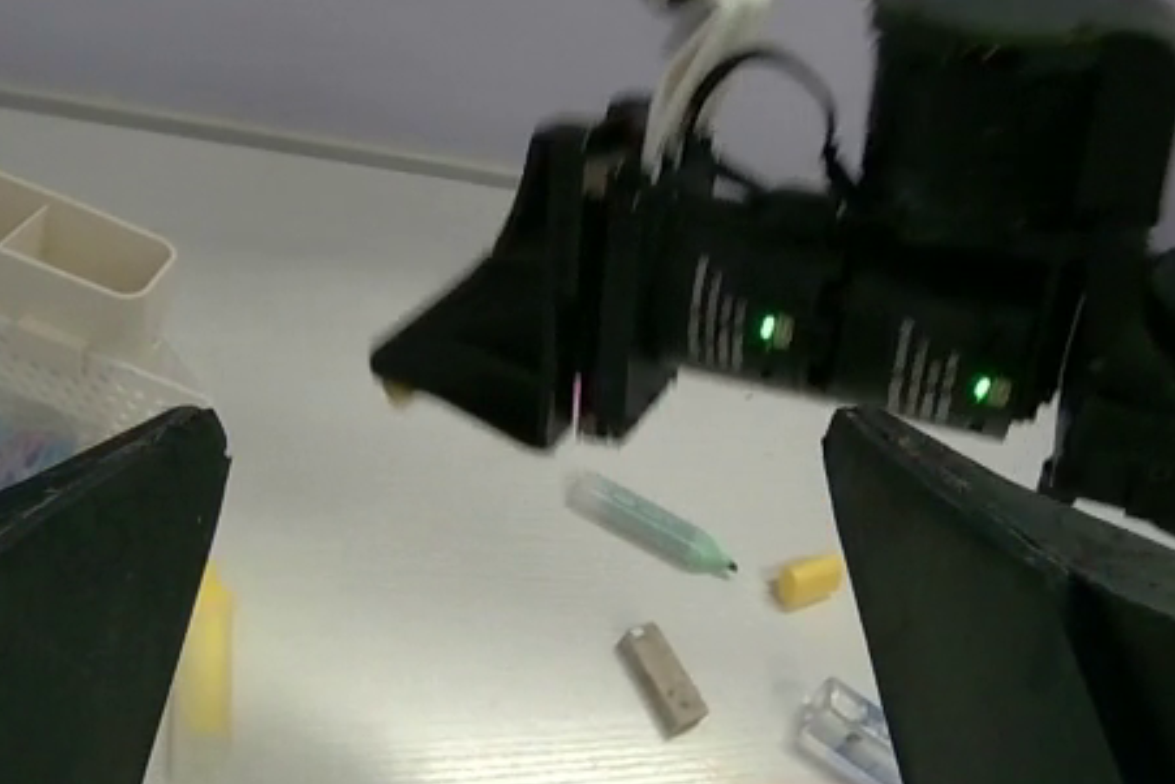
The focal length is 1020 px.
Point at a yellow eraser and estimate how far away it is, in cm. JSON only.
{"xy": [806, 579], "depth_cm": 58.2}
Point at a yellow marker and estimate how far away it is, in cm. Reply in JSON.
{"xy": [199, 728], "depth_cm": 42.5}
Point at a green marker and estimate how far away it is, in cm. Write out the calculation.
Pixel: (603, 501)
Edge pixels: (572, 484), (735, 572)
Size in the image = √((735 - 572)² + (572 - 484)²) = 185 px
Physical size ≈ 10.6 cm
Depth = focal length · physical size / size in the image = 1020 · 10.6 / 185 = 58.4 cm
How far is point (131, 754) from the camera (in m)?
0.120
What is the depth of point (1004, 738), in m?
0.092
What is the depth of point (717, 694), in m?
0.530
